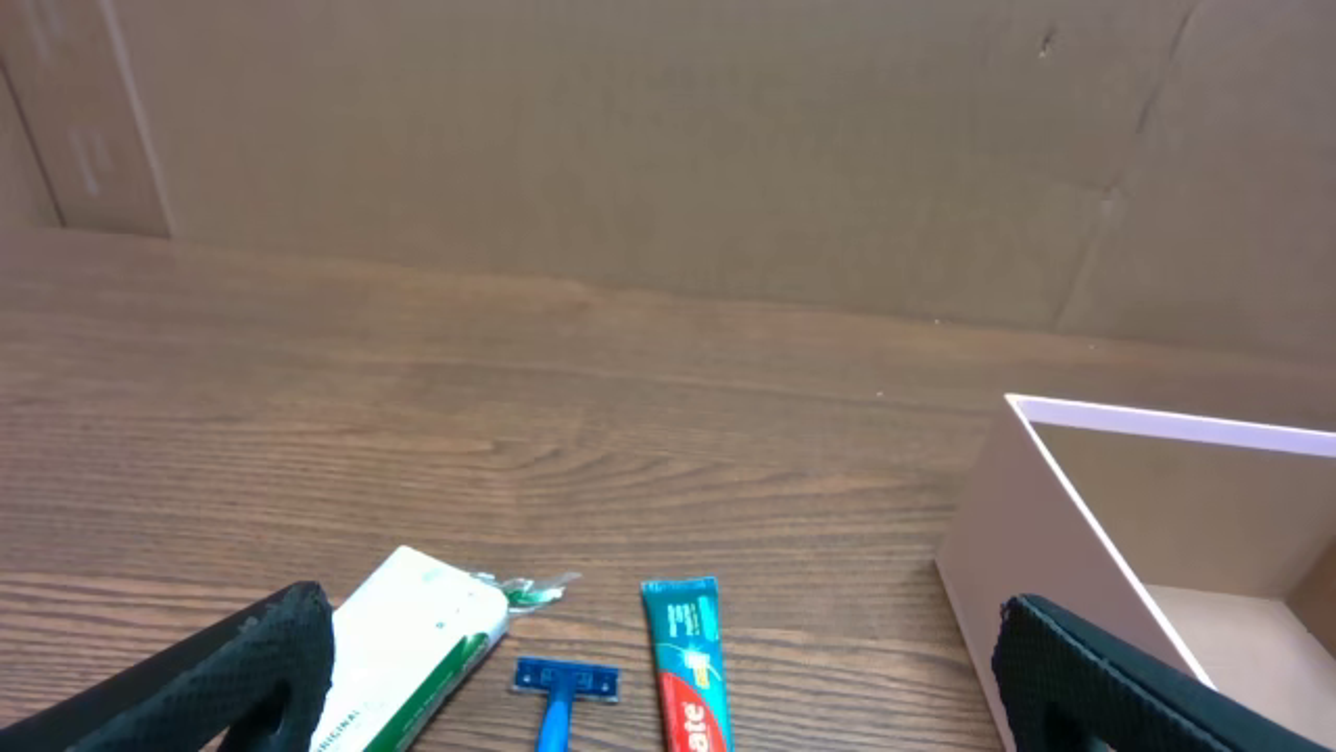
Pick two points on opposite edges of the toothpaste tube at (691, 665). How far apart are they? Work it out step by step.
Real size: about 2.6 cm
Opposite edges: (658, 669), (722, 663)
Size in the image = sqrt((722 - 658)^2 + (669 - 663)^2) = 64 px
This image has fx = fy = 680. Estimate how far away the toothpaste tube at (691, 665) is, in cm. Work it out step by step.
Depth = focal length * real size / size in the image = 680 * 2.6 / 64 = 27.6 cm
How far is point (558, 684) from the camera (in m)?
0.26
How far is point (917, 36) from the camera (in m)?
0.51
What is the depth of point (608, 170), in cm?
56.0
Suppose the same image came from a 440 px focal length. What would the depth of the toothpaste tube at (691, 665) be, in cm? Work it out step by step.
Depth = focal length * real size / size in the image = 440 * 2.6 / 64 = 17.9 cm
